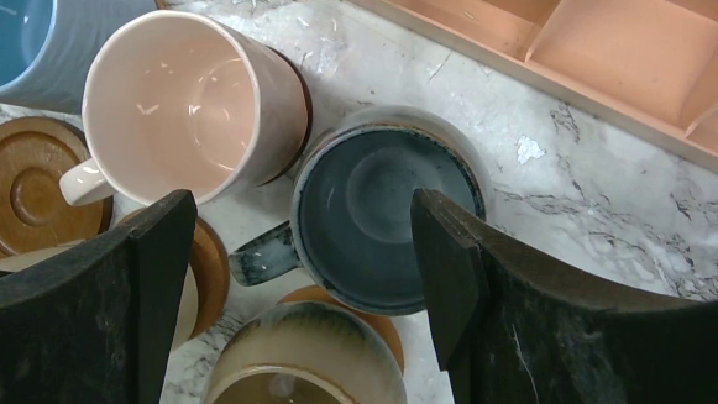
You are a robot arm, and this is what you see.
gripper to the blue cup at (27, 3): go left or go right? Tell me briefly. Hmm, left.
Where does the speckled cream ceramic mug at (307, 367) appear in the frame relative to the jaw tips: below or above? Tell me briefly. The speckled cream ceramic mug at (307, 367) appears below the jaw tips in the frame.
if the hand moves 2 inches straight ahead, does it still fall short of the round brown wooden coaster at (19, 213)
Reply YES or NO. YES
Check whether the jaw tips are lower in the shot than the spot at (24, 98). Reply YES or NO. YES.
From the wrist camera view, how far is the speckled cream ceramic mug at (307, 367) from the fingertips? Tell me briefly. That's about 3.8 inches.
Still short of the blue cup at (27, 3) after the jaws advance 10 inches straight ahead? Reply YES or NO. NO
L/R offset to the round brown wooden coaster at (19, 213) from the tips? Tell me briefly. For the round brown wooden coaster at (19, 213): 8.0 inches to the left.
